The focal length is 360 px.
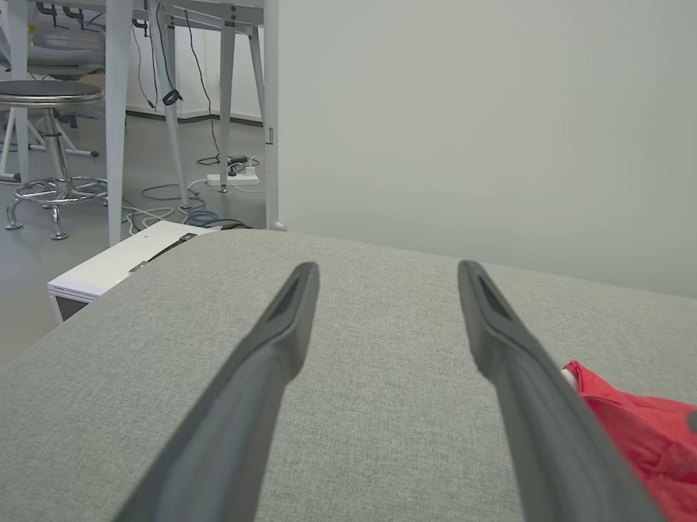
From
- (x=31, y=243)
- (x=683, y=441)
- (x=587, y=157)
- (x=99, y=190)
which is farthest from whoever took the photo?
(x=99, y=190)

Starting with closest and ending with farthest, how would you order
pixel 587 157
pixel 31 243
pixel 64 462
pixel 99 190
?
pixel 64 462 → pixel 587 157 → pixel 31 243 → pixel 99 190

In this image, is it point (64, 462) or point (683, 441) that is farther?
point (64, 462)

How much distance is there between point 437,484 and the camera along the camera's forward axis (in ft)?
0.752

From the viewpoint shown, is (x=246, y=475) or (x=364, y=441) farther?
(x=364, y=441)

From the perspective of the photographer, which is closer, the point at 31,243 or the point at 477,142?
the point at 477,142

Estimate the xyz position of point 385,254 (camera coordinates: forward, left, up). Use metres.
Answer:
(0.504, -0.054, 0.010)

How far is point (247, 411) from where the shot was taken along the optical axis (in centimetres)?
6.8

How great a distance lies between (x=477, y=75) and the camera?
1.935ft

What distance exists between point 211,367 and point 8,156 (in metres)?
2.107

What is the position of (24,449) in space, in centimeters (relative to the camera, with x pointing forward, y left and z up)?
(24.1, 21.5, -12.5)

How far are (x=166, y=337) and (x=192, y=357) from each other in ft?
0.133

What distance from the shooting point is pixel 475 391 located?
0.952 ft

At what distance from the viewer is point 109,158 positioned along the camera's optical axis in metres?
1.022

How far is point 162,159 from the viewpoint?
2.003 m

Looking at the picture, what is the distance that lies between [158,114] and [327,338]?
303.5cm

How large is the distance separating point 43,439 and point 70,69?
247.7 centimetres

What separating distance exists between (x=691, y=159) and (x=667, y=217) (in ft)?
0.359

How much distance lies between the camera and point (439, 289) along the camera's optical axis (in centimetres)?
42.0

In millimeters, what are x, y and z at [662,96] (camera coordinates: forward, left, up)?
(524, -519, 272)

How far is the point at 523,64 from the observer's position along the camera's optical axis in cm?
56.2

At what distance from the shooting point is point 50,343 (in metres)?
0.339

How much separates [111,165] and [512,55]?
3.482 feet
